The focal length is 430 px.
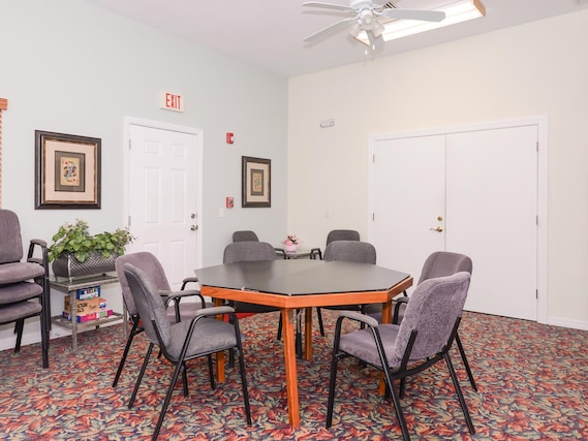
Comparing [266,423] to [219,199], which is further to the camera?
[219,199]

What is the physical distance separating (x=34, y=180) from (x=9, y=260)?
0.83 meters

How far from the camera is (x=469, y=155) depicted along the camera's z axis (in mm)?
5193

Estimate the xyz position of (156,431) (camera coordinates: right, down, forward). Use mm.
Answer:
(-705, 1080, 2192)

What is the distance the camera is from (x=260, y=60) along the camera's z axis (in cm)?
590

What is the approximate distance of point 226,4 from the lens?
4253 mm

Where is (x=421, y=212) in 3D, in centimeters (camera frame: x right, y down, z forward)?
(161, -11, 554)

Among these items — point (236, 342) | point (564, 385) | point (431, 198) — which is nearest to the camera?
point (236, 342)

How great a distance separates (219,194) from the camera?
566cm

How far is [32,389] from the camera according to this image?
287cm

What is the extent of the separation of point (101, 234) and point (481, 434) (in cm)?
329

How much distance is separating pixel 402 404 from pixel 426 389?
0.30 m

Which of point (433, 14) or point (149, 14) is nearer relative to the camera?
point (433, 14)

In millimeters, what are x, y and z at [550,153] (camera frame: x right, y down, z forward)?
(2729, -716, 4680)

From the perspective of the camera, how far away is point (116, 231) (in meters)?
3.99

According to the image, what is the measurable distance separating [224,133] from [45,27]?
234 centimetres

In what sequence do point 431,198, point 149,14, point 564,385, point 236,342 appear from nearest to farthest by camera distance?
point 236,342
point 564,385
point 149,14
point 431,198

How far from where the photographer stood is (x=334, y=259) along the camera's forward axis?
4.11 m

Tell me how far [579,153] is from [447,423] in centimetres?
342

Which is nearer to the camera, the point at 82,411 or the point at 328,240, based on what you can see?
the point at 82,411

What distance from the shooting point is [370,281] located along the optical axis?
280 centimetres

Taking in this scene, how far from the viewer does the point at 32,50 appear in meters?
3.79

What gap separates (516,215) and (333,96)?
294 cm
